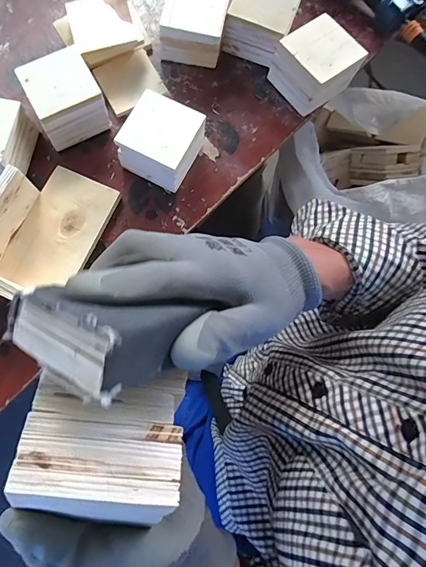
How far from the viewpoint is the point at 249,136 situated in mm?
578

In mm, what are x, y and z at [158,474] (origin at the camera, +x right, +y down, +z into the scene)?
(-31, 105, 224)

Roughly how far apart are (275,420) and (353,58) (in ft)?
1.606

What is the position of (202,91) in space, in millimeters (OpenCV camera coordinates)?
(-17, -304, 586)

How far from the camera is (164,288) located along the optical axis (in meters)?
0.229

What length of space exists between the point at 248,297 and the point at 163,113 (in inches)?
13.42

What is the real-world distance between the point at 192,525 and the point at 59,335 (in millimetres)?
181

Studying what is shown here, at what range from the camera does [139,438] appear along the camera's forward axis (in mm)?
232

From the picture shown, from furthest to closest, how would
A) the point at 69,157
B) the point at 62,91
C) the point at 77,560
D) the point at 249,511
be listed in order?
the point at 69,157 → the point at 62,91 → the point at 249,511 → the point at 77,560

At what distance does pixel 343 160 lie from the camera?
82.2 centimetres

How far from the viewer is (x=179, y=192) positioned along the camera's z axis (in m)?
0.554

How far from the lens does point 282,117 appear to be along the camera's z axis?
0.586 meters

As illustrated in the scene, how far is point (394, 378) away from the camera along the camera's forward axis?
280mm

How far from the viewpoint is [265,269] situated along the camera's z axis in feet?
0.896

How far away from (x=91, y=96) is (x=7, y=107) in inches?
4.34

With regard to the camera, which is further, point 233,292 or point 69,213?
point 69,213

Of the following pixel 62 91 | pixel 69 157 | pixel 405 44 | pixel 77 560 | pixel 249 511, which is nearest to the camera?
pixel 77 560

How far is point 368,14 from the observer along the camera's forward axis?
2.030ft

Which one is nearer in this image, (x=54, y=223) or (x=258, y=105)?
(x=54, y=223)

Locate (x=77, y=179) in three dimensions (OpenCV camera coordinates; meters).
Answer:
(-0.193, -0.149, 0.530)

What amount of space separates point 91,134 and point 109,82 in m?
0.094

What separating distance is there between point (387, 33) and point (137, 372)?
2.264 ft

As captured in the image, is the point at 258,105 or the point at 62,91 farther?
the point at 258,105
